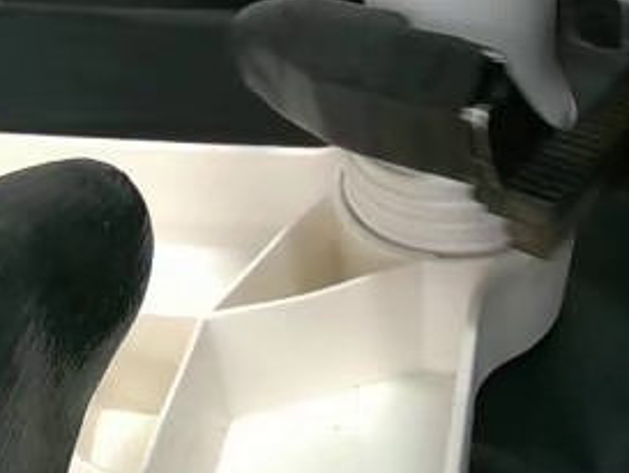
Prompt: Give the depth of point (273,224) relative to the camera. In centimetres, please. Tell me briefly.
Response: It's 22.5 cm away.

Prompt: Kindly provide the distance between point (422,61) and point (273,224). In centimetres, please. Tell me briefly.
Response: About 9.8 cm.

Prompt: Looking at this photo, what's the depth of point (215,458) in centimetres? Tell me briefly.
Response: Its depth is about 20.0 cm.

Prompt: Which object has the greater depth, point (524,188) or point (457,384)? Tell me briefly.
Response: Point (457,384), by depth.

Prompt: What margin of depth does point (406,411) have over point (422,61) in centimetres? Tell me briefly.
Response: Estimated 7.0 cm.

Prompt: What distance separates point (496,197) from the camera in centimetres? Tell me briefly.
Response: The depth is 13.9 cm.

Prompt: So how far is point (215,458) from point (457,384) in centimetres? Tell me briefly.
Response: I'd say 5.2 cm.

